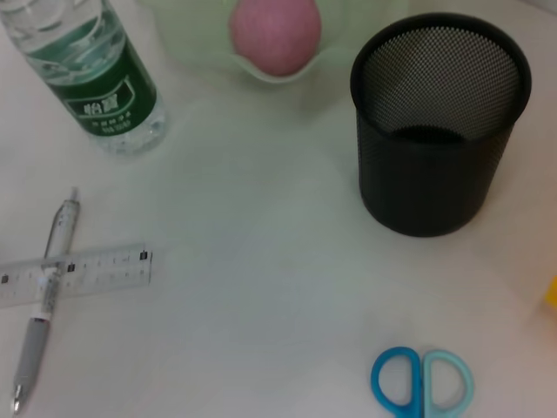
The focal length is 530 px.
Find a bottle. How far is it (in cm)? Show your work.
Position in the image: (87, 70)
Edge pixels: (53, 91), (127, 35)
Size in pixels = √((127 − 53)² + (91 − 35)²) = 93 px
Actual size ≈ 5.5 cm
Depth = focal length × actual size ÷ size in pixels = 530 × 5.5 ÷ 93 = 31.3 cm
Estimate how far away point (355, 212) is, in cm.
33.8
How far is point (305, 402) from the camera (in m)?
0.291
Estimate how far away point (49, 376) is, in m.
0.320
